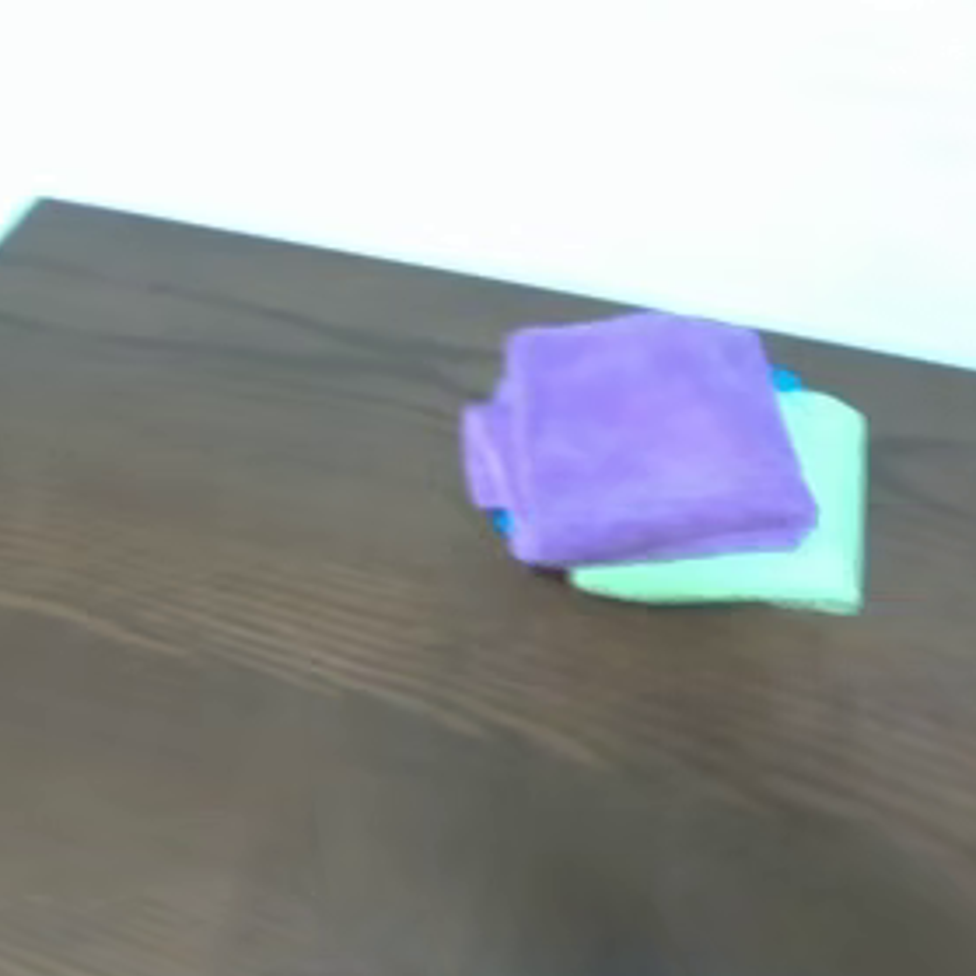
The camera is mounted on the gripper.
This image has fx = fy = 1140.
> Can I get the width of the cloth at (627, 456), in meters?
The cloth at (627, 456) is approximately 0.155m in width.
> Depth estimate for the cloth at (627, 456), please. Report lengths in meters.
From the viewpoint of this photo, the cloth at (627, 456) is 0.564m away.
